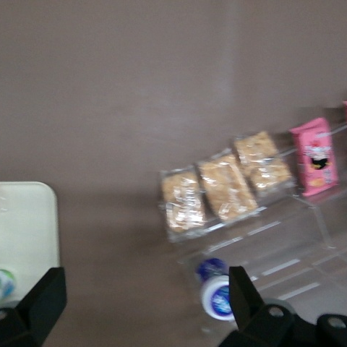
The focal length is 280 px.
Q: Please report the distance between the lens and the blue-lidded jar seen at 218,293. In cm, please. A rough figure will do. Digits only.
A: 36
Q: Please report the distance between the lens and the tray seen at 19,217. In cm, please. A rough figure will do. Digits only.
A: 50
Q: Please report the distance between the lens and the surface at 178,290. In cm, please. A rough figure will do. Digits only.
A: 54
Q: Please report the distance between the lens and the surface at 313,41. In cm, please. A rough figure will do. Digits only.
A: 51
